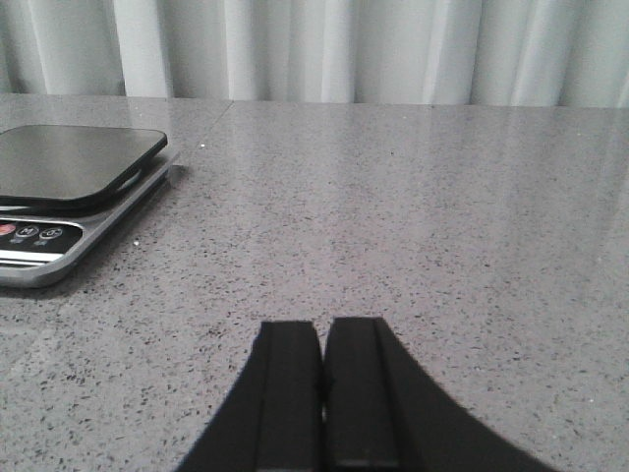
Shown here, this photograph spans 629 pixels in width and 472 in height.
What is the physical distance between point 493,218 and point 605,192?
0.123 metres

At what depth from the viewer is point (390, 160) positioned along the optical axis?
0.473 m

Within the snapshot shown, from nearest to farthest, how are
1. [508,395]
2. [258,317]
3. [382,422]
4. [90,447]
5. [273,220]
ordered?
[382,422], [90,447], [508,395], [258,317], [273,220]

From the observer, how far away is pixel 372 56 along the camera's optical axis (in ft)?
2.244

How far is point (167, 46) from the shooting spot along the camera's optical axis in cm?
66.4

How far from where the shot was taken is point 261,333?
10.0 centimetres

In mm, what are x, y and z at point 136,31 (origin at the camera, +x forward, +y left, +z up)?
(658, 236, 259)

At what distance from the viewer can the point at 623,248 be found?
0.329m

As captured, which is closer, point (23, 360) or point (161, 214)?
point (23, 360)

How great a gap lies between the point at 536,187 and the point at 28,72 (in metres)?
0.709

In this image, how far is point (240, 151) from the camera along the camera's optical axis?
0.490m

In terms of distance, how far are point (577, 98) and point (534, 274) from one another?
0.502 meters

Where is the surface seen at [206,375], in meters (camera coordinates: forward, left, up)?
(0.220, 0.047, -0.068)

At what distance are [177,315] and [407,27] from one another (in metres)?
0.552

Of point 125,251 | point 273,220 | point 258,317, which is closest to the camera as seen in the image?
point 258,317

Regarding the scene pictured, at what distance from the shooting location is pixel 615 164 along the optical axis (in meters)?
0.471

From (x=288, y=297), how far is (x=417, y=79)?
0.511 meters

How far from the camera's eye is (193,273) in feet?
0.962

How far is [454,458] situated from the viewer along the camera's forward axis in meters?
0.062

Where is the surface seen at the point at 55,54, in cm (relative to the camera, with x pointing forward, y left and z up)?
(67.6, 35.4, 23.5)

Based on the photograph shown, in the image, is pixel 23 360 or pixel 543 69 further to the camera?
pixel 543 69

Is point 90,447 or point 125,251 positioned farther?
point 125,251

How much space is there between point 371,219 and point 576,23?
0.490 meters
